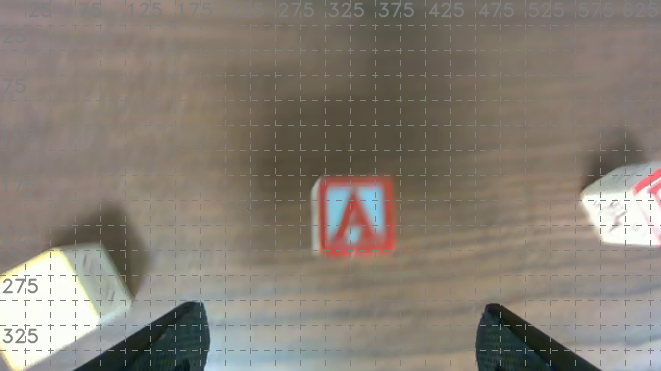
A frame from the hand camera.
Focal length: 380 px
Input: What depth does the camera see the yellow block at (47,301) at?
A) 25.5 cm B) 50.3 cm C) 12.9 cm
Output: C) 12.9 cm
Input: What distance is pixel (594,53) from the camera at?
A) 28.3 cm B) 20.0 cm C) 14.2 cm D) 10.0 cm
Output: B) 20.0 cm
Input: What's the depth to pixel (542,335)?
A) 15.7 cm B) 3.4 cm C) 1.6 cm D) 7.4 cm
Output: D) 7.4 cm
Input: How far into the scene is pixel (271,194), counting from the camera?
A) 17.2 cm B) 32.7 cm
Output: A) 17.2 cm
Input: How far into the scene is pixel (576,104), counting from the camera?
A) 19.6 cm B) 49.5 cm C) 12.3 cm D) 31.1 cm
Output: A) 19.6 cm
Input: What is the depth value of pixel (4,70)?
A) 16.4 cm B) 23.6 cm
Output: A) 16.4 cm
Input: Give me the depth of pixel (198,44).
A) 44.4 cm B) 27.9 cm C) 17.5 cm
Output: C) 17.5 cm
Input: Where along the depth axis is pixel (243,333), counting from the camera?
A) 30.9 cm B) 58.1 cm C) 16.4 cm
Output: C) 16.4 cm
